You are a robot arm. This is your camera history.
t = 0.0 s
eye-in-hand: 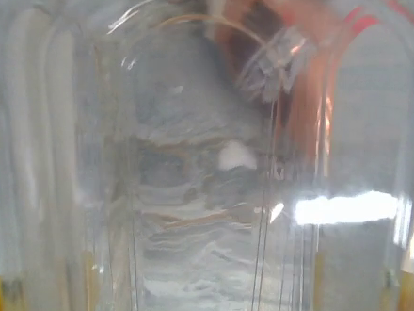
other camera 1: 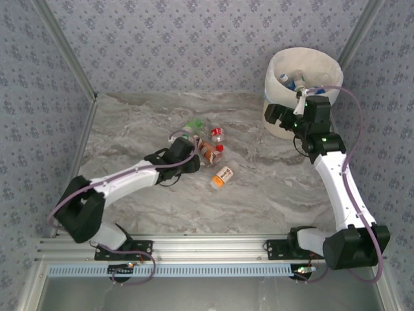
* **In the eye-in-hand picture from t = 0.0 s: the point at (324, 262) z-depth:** 8 inches.
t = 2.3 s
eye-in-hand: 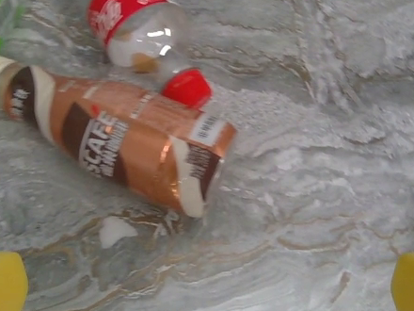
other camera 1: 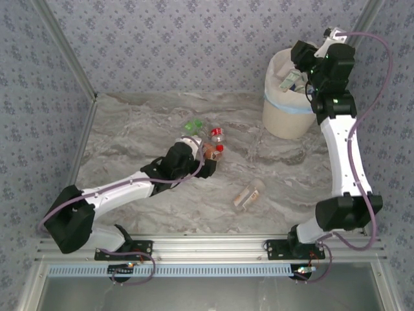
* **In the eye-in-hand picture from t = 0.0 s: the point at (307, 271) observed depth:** 8 inches.
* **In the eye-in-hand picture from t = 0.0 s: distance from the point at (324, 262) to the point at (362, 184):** 2 inches.
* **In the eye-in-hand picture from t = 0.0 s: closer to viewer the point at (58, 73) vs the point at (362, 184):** The point at (58, 73).
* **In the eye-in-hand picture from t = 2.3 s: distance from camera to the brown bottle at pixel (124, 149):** 8 inches.
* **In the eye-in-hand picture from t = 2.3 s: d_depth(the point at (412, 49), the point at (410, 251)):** 4 inches.
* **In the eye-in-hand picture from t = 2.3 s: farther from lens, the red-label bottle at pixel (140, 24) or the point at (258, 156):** The point at (258, 156).
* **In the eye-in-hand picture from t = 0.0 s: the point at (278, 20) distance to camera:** 9 inches.
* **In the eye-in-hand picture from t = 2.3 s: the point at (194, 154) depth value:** 8 inches.
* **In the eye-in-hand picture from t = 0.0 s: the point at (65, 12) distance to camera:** 8 inches.
